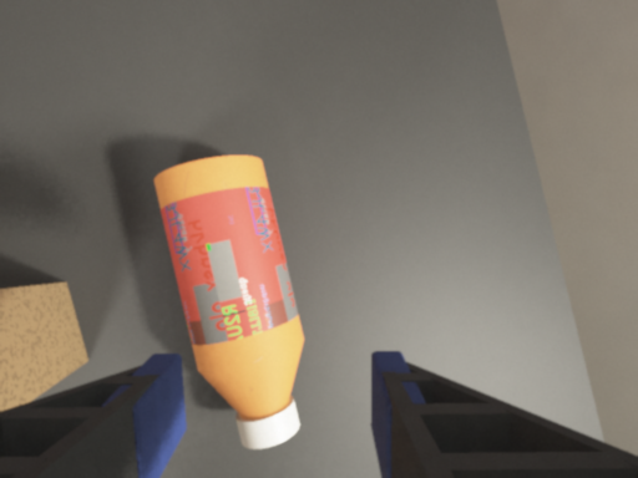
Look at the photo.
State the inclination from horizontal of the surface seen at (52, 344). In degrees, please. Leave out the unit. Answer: 90
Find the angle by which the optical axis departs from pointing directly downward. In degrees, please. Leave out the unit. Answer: 14
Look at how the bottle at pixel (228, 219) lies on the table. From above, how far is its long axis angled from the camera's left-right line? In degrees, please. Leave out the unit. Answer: 76
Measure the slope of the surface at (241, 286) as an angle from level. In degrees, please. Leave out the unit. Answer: 3
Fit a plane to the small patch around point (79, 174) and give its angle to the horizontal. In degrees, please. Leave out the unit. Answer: 0
